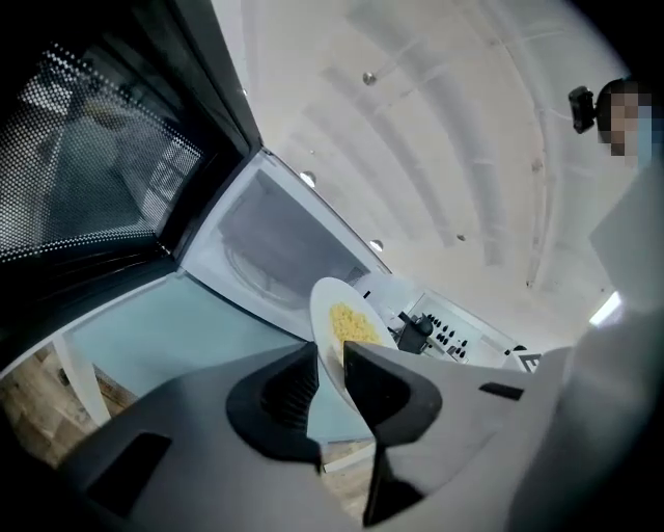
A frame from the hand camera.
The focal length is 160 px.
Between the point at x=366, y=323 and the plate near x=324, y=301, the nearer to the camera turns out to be the plate near x=324, y=301.
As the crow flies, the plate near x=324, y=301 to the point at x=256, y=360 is 7.6 centimetres.
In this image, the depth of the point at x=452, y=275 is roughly 415.0 centimetres.
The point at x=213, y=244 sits 28.2 centimetres from the camera.
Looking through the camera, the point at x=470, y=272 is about 373.9 centimetres away.
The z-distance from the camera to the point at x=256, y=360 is 7.7 centimetres.
